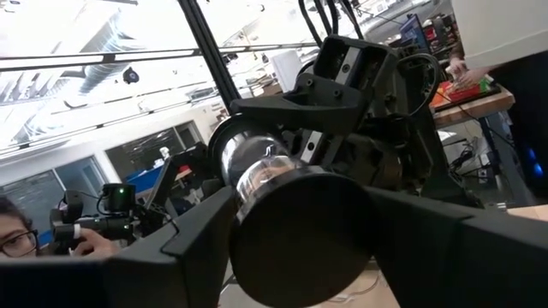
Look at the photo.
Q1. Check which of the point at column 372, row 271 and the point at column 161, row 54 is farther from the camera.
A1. the point at column 161, row 54

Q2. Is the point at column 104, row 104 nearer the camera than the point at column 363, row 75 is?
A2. no

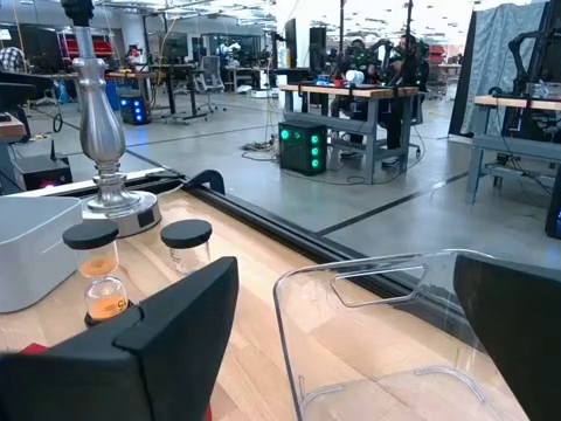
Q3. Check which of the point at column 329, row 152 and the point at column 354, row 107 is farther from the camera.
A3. the point at column 329, row 152

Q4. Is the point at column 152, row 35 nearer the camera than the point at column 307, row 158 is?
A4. no

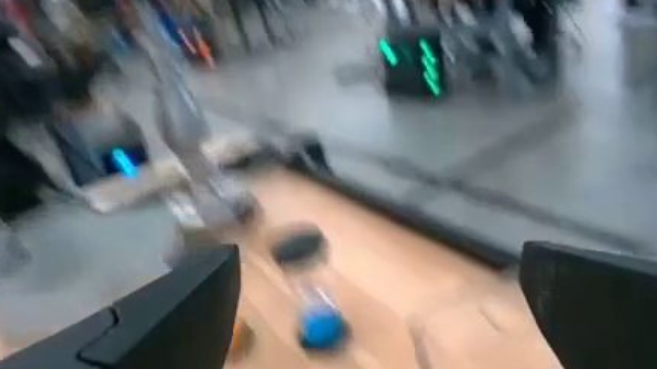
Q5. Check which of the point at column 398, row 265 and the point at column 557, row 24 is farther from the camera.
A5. the point at column 557, row 24

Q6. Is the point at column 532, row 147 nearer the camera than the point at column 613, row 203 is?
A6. no

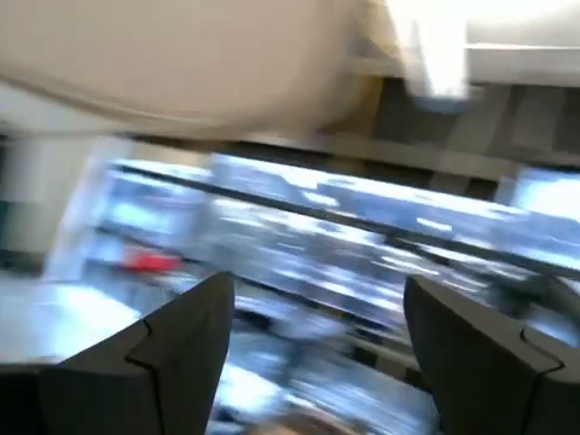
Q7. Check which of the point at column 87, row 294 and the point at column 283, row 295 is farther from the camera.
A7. the point at column 87, row 294

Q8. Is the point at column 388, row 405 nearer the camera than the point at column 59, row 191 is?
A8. yes

